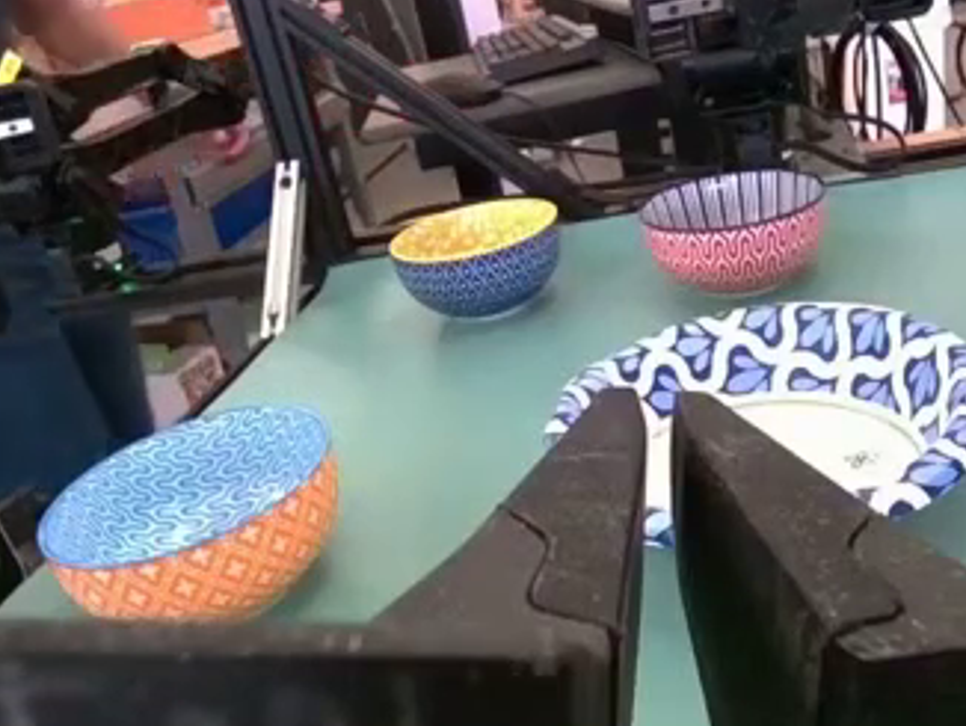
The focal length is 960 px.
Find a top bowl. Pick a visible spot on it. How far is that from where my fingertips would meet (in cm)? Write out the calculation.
Where the fingertips would meet: pixel (658, 429), depth ≈ 10.9 cm
Top bowl: pixel (475, 259), depth ≈ 60.4 cm
Forward = object depth - fingertip depth = 60.4 - 10.9 = 49.5 cm
Right of the fingertips ≈ -6.7 cm
Down from the fingertips ≈ -2.3 cm
Total distance = √(forward² + right² + down²) = √(49.5² + (-6.7)² + (-2.3)²) = 50.0 cm
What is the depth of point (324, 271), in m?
0.800
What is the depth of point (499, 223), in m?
0.684
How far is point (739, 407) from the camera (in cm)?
44.0
